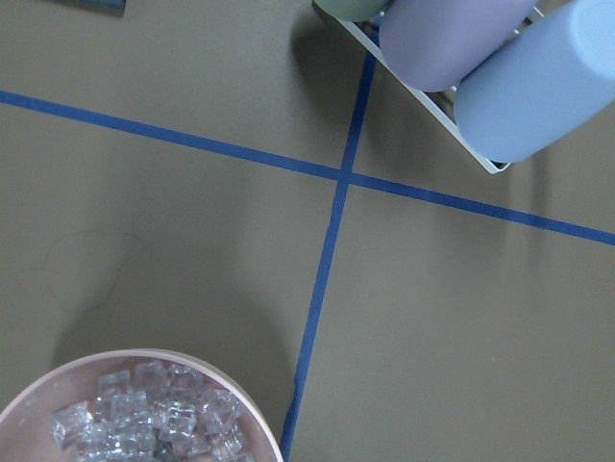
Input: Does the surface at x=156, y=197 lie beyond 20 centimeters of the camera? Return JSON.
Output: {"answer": true}
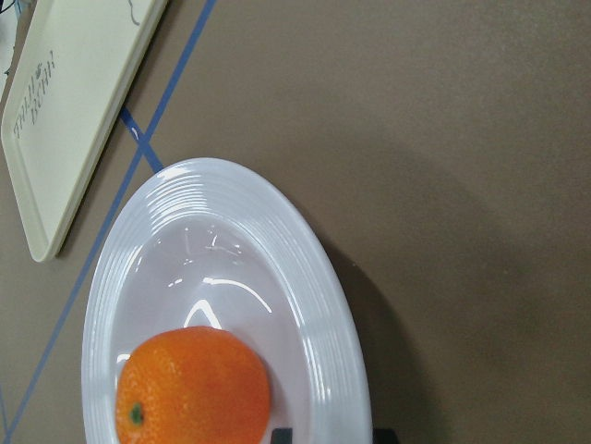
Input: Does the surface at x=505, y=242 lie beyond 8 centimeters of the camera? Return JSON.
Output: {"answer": true}
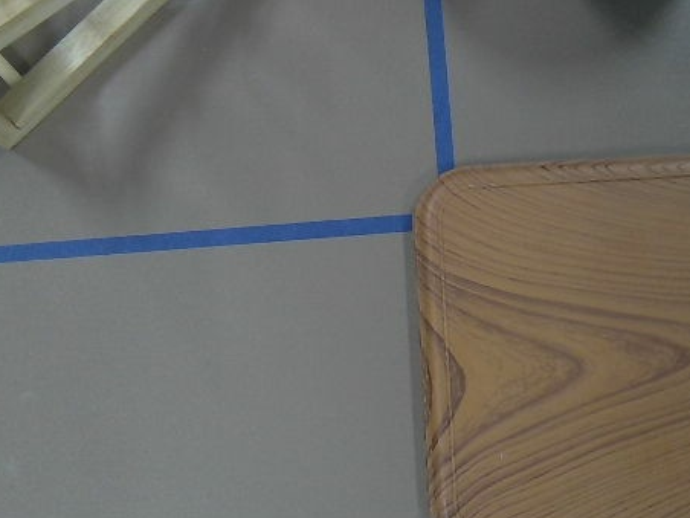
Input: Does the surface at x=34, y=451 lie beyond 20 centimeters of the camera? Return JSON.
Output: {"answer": true}
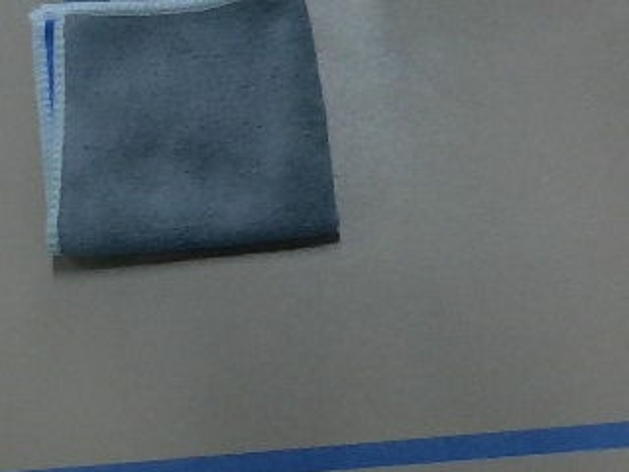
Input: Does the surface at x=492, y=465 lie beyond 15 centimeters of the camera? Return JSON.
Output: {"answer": true}
